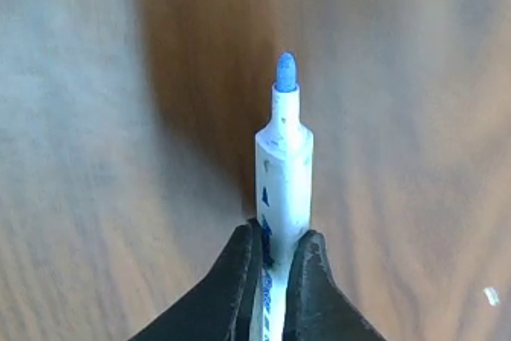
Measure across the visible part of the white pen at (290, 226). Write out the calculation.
True size ≈ 1.1 cm
Endpoints: (262, 226), (309, 226)
Size in pixels = 309 − 262 = 47 px
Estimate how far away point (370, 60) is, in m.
0.139
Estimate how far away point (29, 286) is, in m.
0.158
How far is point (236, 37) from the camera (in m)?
0.130
